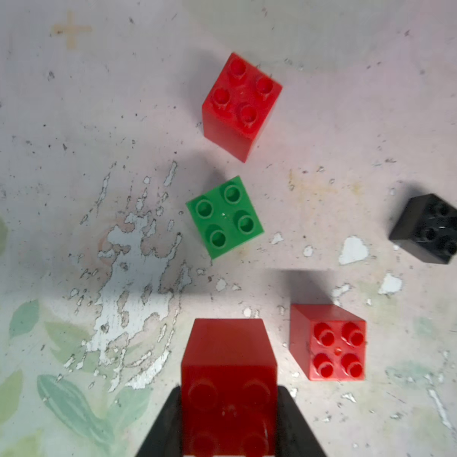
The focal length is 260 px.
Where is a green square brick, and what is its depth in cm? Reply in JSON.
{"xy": [225, 216], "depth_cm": 13.5}
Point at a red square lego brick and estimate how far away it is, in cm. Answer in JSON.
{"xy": [228, 371], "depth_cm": 8.3}
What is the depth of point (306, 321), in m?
0.148
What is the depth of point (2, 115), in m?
0.166
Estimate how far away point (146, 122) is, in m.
0.169
